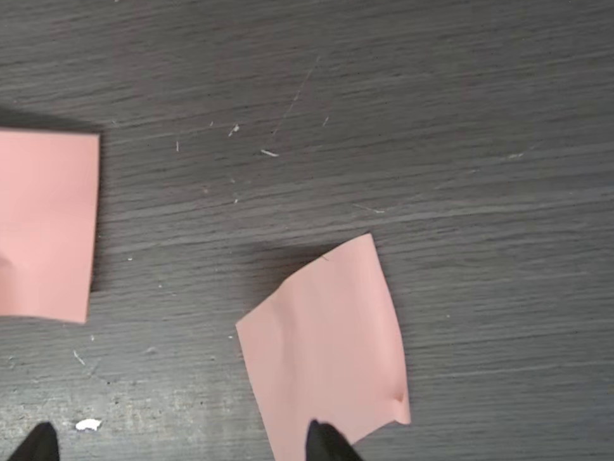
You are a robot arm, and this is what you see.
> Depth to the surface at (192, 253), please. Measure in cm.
18.9
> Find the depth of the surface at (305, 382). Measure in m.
0.197
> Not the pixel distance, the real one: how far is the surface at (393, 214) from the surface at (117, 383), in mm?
145
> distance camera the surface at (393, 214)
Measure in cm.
20.1
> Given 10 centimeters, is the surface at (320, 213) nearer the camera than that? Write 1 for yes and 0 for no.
0
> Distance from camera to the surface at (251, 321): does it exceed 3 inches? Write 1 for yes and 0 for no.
1
